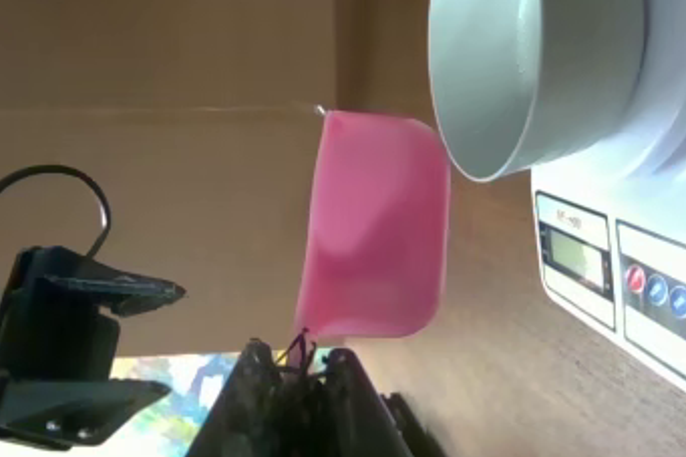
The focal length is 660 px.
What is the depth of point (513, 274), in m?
0.437
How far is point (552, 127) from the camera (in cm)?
23.0
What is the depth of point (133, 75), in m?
1.055
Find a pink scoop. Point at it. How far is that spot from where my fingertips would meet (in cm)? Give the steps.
Where the fingertips would meet: pixel (310, 380), depth ≈ 9.5 cm
Pink scoop: pixel (379, 202), depth ≈ 11.0 cm
Forward = object depth - fingertip depth = 11.0 - 9.5 = 1.5 cm
Right of the fingertips ≈ 1.1 cm
Down from the fingertips ≈ -2.4 cm
Total distance = √(forward² + right² + down²) = √(1.5² + 1.1² + (-2.4)²) = 3.0 cm
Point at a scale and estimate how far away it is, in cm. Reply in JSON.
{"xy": [660, 208], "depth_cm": 25.1}
